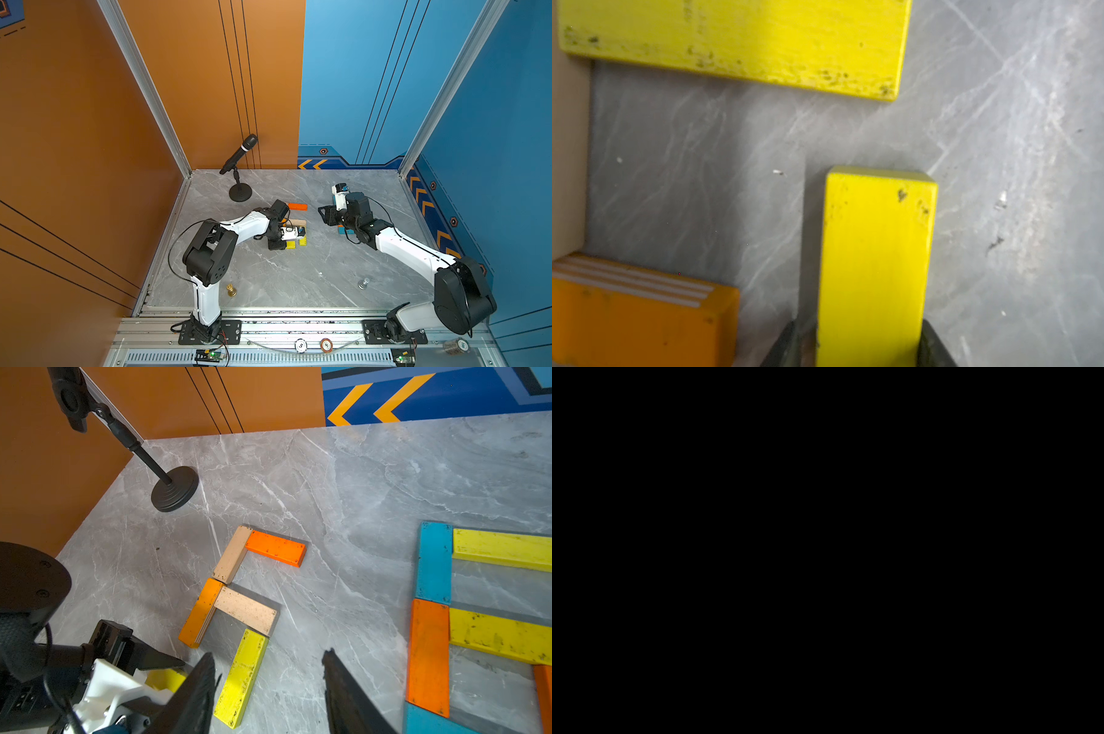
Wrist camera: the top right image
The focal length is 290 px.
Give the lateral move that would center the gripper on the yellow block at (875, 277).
right by 0.4 centimetres
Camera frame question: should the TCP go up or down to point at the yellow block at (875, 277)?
up
